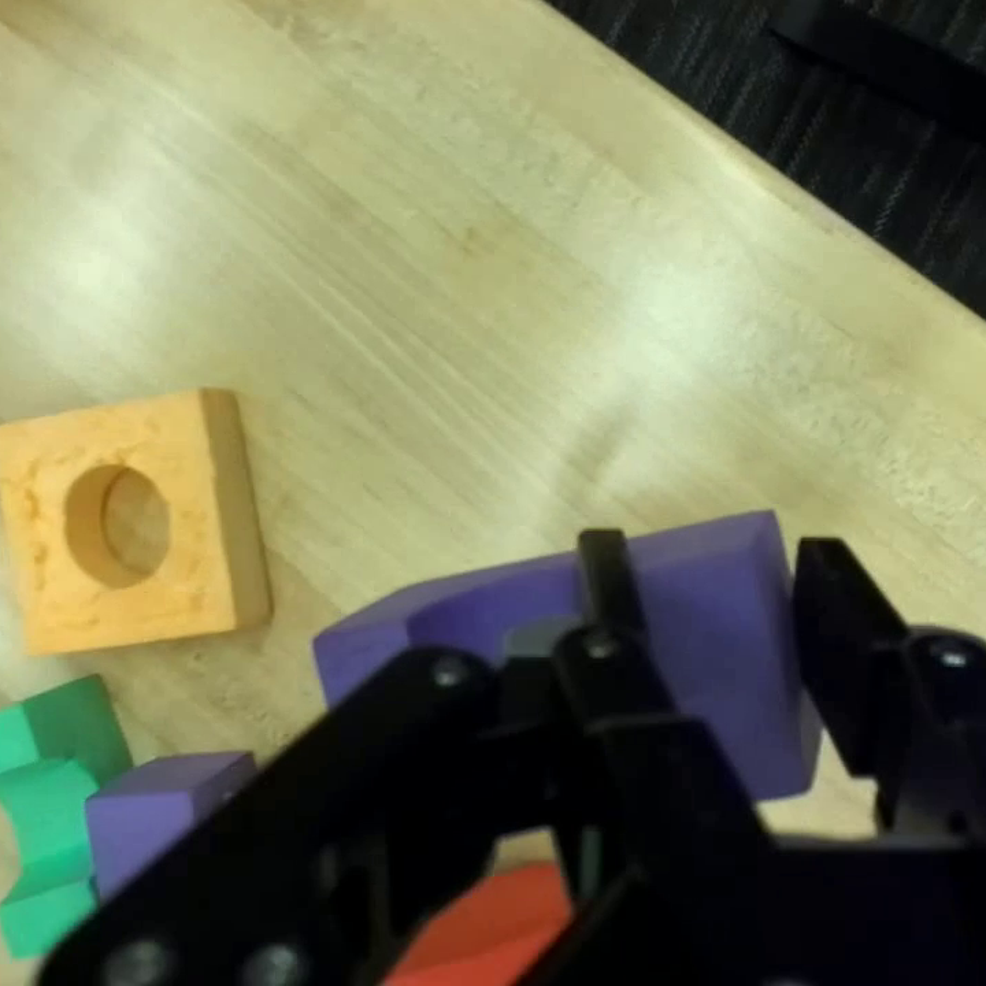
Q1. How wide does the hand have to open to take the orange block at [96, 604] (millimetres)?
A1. Around 79 mm, I'd say.

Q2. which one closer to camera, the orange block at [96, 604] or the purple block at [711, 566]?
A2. That's the purple block.

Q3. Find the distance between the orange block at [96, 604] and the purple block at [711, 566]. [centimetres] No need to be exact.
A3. Estimated: 23 cm.

